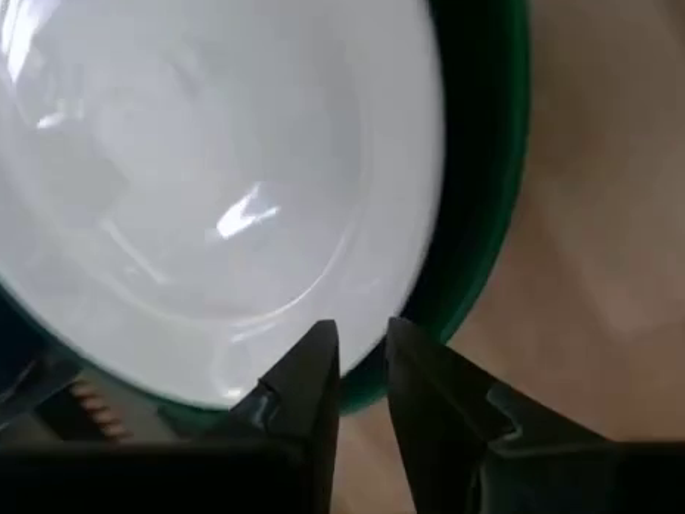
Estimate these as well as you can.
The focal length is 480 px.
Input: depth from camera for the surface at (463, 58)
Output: Depth: 13.1 centimetres.
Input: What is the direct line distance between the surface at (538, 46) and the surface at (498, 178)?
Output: Close to 4.4 centimetres.
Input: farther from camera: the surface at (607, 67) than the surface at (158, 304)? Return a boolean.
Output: False
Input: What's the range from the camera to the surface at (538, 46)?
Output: 14.7 centimetres or so.
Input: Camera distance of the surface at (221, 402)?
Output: It's 17.6 centimetres away.
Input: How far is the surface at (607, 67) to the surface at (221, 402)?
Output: Approximately 16.8 centimetres.
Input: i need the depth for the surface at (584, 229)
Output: 16.6 centimetres.
